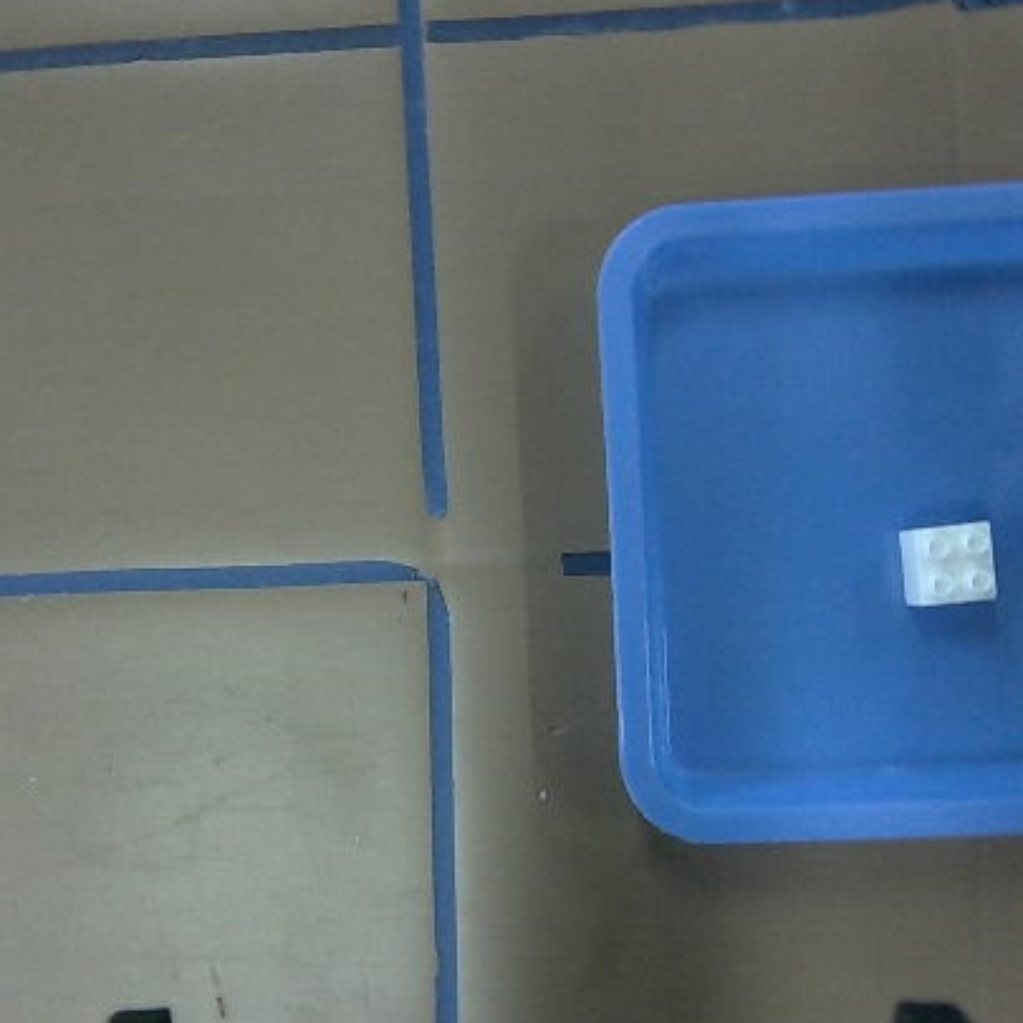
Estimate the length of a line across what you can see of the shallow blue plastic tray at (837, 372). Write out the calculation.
Physical size ≈ 26.9 cm
Opposite edges: (922, 190), (948, 834)
Apparent size = √((948 − 922)² + (834 − 190)²) = 645 px
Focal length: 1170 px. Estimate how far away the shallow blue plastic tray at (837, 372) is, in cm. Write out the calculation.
Distance from the camera = focal length × physical size ÷ apparent size = 1170 × 26.9 ÷ 645 = 48.8 cm
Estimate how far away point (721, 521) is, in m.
0.52
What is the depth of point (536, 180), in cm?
52.5
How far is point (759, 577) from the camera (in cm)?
52.0
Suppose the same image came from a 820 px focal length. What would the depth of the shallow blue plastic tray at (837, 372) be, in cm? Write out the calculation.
Distance from the camera = focal length × physical size ÷ apparent size = 820 × 26.9 ÷ 645 = 34.2 cm
